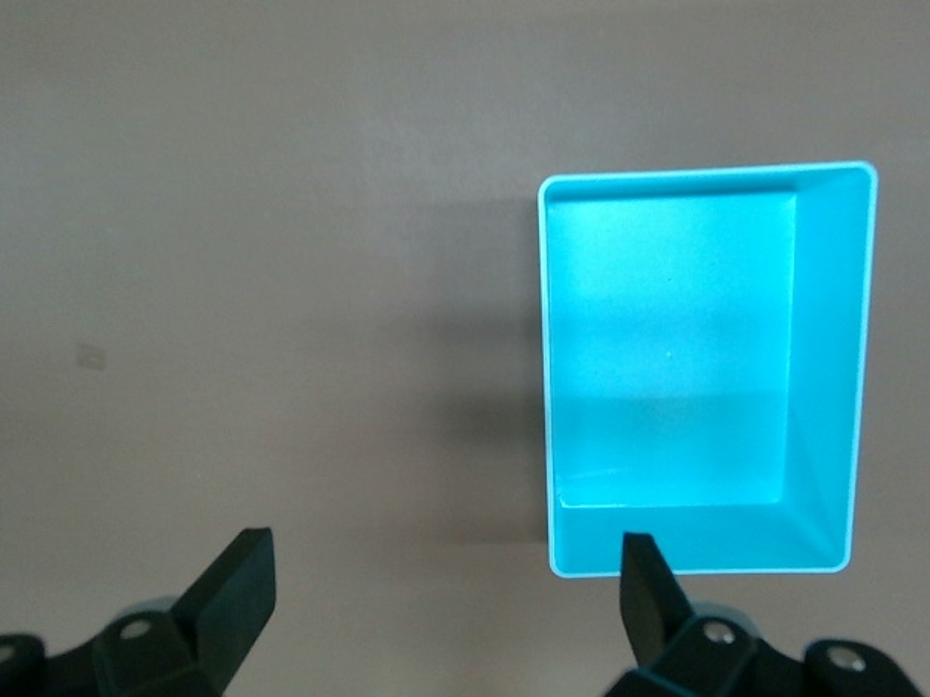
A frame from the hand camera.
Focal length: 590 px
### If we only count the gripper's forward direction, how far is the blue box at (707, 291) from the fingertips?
37.5 cm ahead.

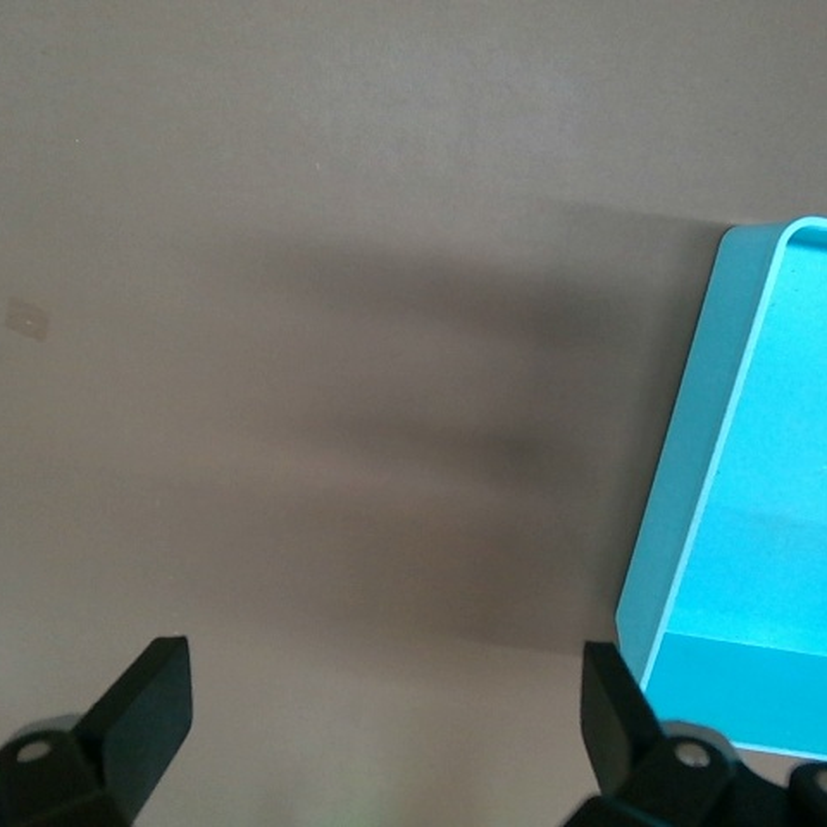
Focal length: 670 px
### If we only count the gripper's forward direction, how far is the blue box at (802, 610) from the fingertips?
31.9 cm ahead.

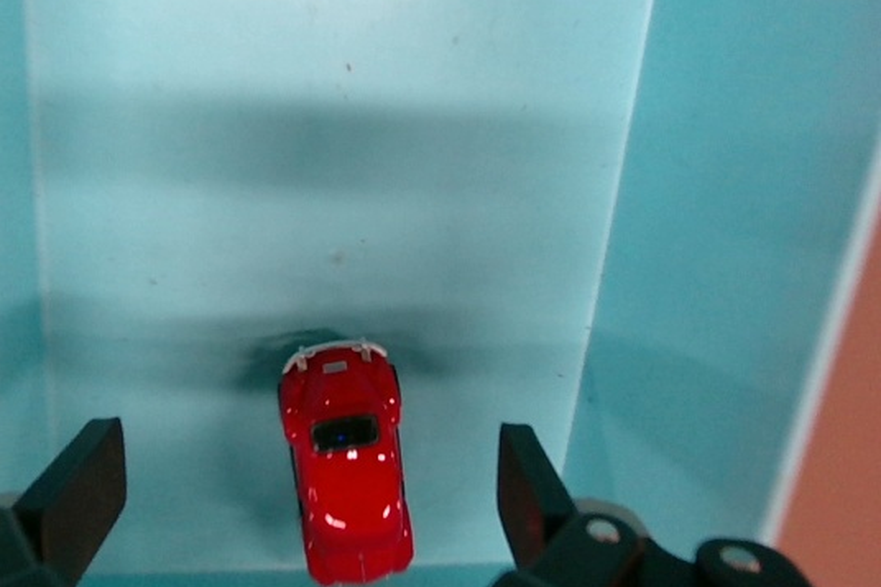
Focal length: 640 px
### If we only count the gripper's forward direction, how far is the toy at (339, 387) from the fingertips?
6.4 cm ahead.

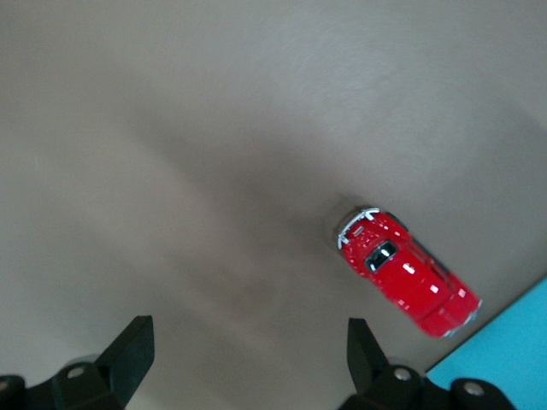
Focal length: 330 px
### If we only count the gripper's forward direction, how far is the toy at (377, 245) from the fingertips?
5.8 cm ahead.

